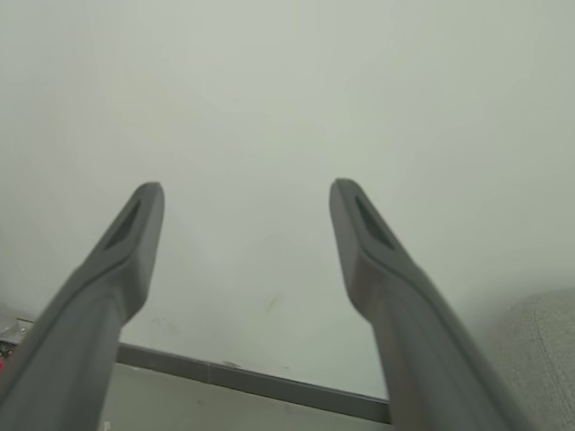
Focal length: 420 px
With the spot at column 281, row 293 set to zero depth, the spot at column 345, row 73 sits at -164 millimetres.
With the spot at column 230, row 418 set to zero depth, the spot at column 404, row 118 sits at -226 millimetres.
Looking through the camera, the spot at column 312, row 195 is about 508 millimetres away.
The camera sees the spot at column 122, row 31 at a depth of 445 millimetres.
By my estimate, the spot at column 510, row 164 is 449 millimetres from the camera.
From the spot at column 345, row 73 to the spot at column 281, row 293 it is 307 millimetres.
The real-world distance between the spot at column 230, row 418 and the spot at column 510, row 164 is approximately 526 millimetres.
